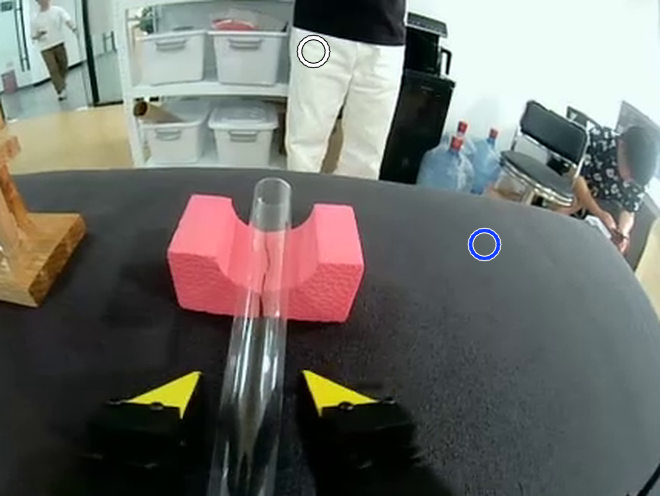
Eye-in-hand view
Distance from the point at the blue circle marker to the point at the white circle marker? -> 84.9 centimeters
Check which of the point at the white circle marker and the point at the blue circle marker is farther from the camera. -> the point at the white circle marker
